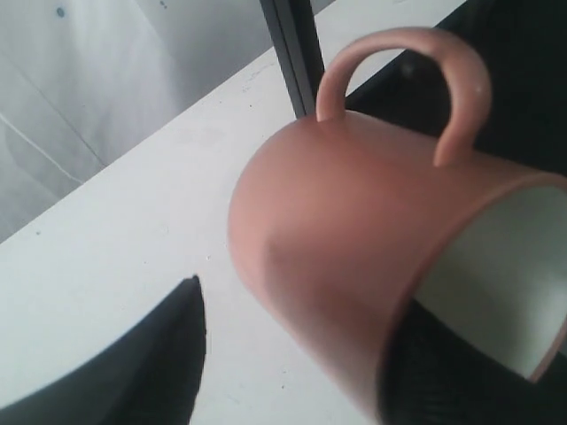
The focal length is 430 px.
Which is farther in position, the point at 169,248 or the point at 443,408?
the point at 169,248

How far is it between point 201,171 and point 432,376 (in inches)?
18.95

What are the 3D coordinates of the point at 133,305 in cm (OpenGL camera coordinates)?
(-14.8, -11.2, -43.6)

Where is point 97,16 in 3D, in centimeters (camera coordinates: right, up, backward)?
(-23.5, 22.4, -55.9)

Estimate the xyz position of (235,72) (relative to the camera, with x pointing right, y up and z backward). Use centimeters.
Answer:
(-7.8, 20.1, -72.7)

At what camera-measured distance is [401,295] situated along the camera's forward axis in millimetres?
94

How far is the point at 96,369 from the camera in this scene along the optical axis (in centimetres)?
7.4

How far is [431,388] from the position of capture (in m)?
0.07

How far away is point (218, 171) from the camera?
528 millimetres

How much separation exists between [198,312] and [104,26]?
1.852 feet

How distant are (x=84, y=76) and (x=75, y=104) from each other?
1.62 inches

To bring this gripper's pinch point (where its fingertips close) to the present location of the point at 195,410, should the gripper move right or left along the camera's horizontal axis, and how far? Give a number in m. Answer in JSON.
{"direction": "left", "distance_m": 0.071}

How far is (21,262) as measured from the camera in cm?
51.6

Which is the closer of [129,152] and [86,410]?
[86,410]

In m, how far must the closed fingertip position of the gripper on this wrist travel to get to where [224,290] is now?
0.31

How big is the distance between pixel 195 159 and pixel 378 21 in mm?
345

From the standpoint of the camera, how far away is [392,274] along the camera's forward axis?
9.5cm

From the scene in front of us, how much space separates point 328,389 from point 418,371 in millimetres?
284

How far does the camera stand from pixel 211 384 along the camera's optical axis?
1.196 ft

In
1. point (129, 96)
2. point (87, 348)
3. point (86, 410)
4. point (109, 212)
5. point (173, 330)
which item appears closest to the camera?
point (86, 410)

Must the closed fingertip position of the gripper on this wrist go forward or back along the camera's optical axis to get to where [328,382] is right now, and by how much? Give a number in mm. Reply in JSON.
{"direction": "forward", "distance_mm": 223}

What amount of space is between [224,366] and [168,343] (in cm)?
31.1

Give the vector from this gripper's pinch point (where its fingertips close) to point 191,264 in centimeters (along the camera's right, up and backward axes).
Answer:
(-9.4, -4.2, -33.0)

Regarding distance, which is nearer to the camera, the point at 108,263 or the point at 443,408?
the point at 443,408

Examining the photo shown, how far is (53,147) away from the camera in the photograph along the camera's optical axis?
611 mm

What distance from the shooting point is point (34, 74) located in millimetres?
549

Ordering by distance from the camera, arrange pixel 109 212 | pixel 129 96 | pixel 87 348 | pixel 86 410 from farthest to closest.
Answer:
pixel 129 96 > pixel 109 212 > pixel 87 348 > pixel 86 410
